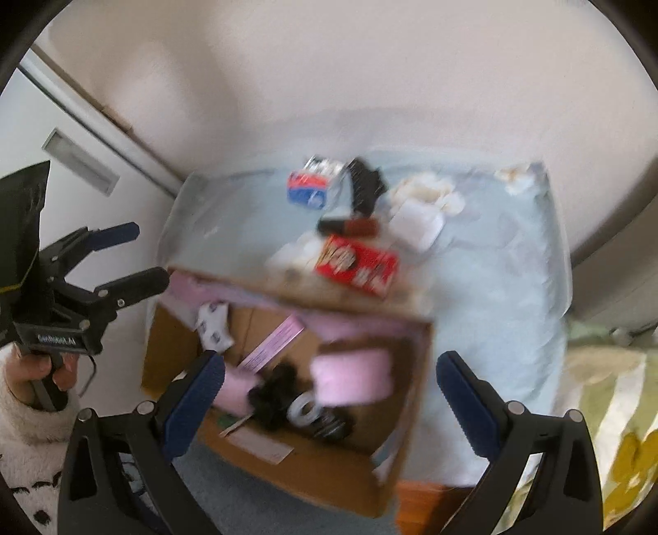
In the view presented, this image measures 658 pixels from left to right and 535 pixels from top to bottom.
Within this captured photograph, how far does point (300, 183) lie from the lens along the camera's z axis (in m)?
0.350

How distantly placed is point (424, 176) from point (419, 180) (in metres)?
0.011

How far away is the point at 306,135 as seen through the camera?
0.332 meters

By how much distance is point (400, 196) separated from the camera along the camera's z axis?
313 millimetres

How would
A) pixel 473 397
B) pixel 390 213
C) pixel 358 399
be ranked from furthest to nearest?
pixel 390 213 > pixel 358 399 > pixel 473 397

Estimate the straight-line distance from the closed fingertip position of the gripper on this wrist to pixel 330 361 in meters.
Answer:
0.123

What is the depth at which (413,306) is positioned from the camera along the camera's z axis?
0.267 m

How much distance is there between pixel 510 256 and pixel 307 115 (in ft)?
1.041

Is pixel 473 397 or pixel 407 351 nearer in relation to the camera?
pixel 473 397

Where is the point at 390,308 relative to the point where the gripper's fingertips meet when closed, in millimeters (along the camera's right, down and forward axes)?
(70, 1, 146)

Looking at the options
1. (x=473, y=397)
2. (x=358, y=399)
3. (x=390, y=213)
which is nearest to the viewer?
(x=473, y=397)

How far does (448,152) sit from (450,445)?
1.230ft

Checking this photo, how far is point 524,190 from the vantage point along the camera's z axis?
0.253 metres

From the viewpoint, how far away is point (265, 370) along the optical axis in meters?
0.295

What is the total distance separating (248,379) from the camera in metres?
0.282

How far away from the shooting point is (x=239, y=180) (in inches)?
16.16

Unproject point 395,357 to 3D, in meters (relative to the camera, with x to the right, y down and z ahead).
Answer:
(0.074, 0.088, 0.256)

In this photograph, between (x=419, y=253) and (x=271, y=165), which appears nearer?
(x=419, y=253)

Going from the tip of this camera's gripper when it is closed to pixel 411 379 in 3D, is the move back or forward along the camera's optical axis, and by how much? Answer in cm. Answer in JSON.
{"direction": "forward", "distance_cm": 11.2}

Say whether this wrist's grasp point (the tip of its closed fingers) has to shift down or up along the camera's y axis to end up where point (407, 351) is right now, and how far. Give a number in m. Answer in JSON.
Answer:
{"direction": "down", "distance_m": 0.046}

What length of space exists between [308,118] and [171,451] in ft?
1.204

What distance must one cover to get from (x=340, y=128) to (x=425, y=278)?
233 mm

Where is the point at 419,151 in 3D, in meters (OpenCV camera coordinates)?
(0.134, -0.179, 0.319)

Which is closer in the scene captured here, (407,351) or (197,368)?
(197,368)

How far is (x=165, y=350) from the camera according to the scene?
285mm

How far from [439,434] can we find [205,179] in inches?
22.59

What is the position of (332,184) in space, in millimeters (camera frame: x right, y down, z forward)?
(9, -128, 344)
